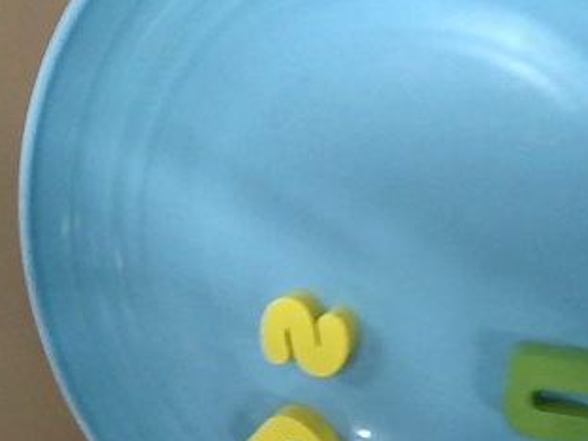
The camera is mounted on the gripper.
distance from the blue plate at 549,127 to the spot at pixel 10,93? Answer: I'd say 0.151 m.
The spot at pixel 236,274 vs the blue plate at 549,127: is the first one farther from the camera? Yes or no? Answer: yes
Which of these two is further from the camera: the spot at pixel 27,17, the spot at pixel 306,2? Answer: The farther one is the spot at pixel 27,17.
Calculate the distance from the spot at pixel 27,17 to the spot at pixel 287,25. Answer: 0.081 m
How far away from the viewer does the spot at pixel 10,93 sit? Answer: Looks like 0.224 m.
